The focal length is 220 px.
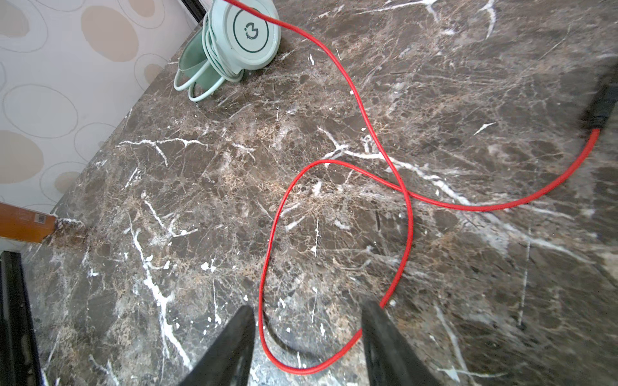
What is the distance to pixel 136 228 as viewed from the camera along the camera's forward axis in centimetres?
31.9

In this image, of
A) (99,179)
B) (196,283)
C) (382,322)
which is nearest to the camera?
(382,322)

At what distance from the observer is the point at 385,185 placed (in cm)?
19.5

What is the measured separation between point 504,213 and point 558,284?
0.046 meters

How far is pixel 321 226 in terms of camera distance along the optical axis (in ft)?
0.667

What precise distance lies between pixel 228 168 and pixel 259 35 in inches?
7.64

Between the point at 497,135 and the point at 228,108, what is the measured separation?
0.347 metres

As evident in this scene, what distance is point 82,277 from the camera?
1.066ft

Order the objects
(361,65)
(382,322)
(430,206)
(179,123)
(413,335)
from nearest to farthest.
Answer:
(382,322), (413,335), (430,206), (361,65), (179,123)

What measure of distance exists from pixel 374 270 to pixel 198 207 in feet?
0.755

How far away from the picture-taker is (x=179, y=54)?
0.564 m

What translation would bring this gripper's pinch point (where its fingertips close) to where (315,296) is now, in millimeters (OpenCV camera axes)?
(7, 32, 85)

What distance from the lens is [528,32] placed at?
20.1 cm

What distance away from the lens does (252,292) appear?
20.4cm

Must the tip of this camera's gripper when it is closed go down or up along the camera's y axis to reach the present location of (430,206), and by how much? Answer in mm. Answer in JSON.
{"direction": "up", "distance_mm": 39}

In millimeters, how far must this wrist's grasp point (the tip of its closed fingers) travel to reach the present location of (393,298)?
92

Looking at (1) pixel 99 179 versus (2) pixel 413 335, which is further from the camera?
(1) pixel 99 179

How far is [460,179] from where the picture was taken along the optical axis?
0.567ft

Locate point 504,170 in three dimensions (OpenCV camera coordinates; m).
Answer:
(0.148, -0.014, 0.163)

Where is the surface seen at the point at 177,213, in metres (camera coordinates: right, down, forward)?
(-0.180, 0.030, 0.296)

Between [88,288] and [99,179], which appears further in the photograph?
[99,179]

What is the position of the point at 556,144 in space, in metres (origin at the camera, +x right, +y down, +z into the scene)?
(0.180, -0.031, 0.157)

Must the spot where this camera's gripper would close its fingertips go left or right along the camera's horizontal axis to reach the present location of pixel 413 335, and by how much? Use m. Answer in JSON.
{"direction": "right", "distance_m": 0.071}

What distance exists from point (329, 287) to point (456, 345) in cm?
8.8

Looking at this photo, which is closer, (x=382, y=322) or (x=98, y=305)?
(x=382, y=322)

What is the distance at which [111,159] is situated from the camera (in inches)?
18.15

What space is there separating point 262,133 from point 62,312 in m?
0.373
